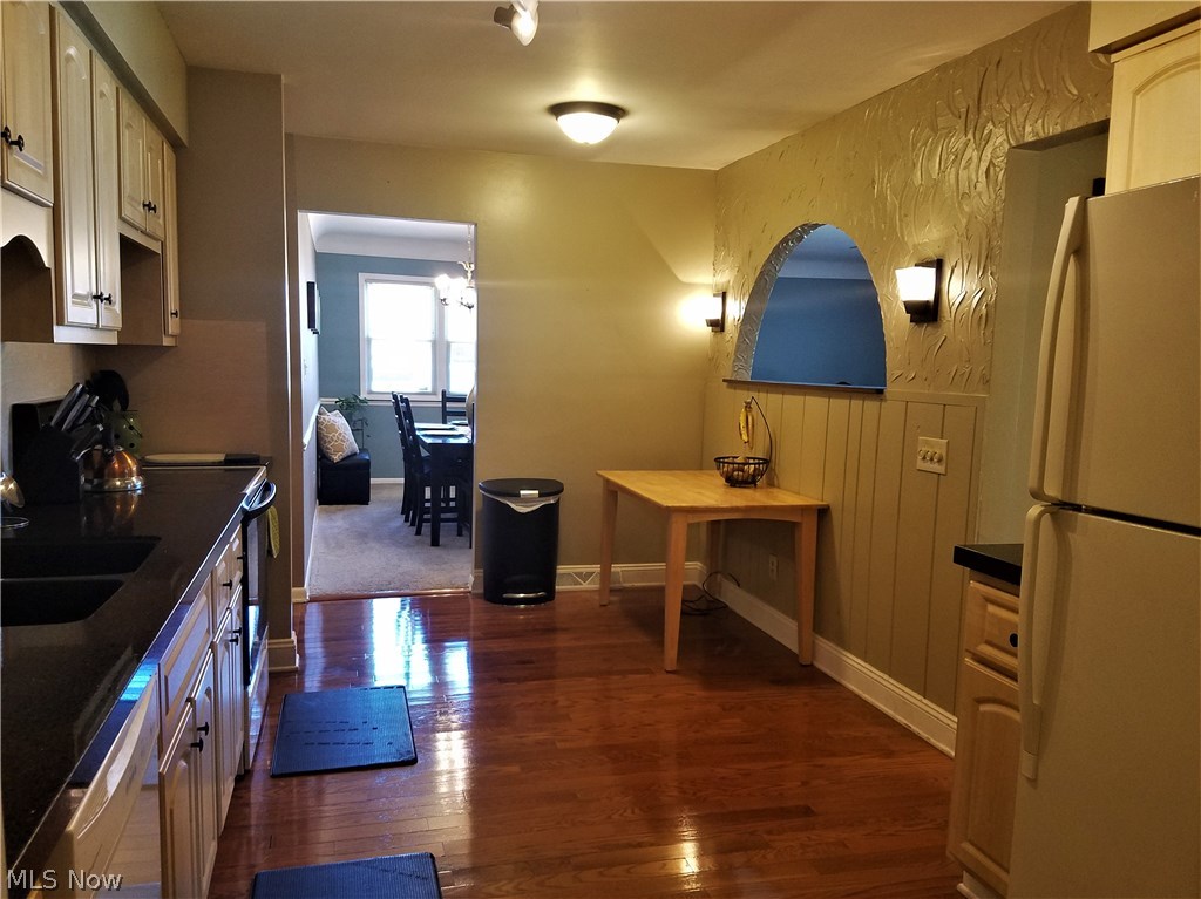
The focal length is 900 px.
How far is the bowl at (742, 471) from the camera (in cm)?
455.2
